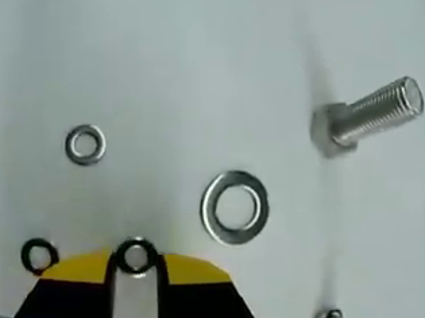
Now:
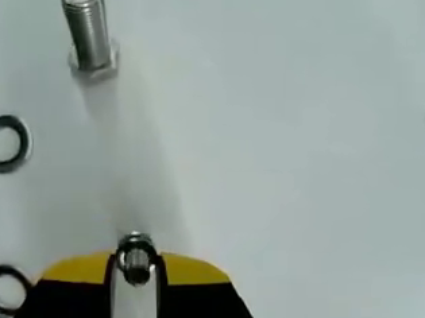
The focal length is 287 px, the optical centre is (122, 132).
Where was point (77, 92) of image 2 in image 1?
[312, 161]
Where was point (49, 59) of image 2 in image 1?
[287, 111]
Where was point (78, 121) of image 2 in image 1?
[310, 196]
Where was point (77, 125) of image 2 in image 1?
[309, 201]
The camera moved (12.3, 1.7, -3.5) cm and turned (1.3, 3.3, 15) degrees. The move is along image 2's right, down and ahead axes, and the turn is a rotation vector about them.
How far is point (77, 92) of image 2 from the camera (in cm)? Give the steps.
Match in image 1: (312, 161)
Lens distortion: too large to triangulate
Estimated depth: about 17.0 cm
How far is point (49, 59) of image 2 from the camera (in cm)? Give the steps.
Match in image 1: (287, 111)
Lens distortion: too large to triangulate
Estimated depth: about 17.6 cm
